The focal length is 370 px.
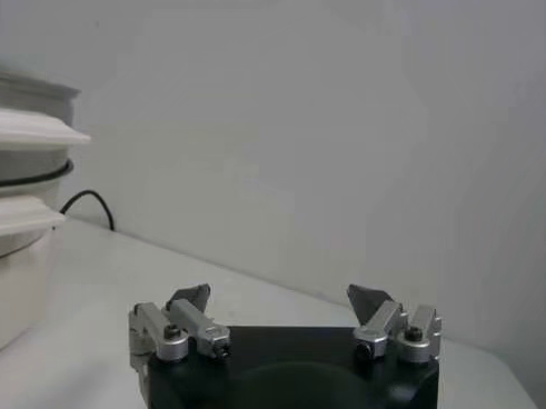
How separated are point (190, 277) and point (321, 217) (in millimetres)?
207

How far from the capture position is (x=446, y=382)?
0.408 m

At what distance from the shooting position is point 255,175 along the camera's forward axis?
54.4cm

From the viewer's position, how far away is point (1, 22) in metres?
0.625

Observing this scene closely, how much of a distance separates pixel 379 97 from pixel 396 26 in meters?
0.089

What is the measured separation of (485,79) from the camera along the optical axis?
1.473ft

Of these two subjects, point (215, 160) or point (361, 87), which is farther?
point (215, 160)

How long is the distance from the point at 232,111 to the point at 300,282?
276mm

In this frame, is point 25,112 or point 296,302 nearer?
point 25,112

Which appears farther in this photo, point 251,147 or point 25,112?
point 251,147

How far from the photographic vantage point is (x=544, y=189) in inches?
17.77

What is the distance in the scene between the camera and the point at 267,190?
54.2 cm

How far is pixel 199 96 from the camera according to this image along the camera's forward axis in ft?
1.812

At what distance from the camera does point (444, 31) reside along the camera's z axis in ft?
1.483

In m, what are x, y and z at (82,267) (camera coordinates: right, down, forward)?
(-0.252, 0.083, 0.472)

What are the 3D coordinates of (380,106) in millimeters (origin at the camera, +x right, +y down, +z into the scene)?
(142, -130, 484)

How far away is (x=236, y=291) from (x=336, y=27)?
0.382m
